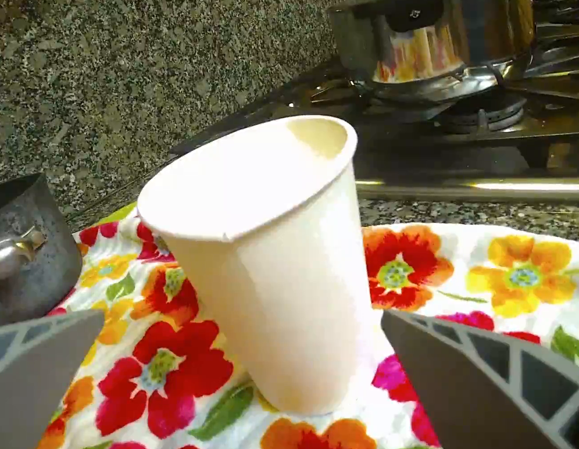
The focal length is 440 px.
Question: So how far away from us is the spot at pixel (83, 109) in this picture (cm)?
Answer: 53.6 cm

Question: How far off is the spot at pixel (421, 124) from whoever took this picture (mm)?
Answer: 415 mm

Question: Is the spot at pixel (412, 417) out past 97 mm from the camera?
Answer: yes

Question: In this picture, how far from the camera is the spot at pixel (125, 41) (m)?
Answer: 0.569 m

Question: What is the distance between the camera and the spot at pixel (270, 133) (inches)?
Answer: 7.4 in

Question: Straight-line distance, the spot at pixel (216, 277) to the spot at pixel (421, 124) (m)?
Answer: 0.336 m

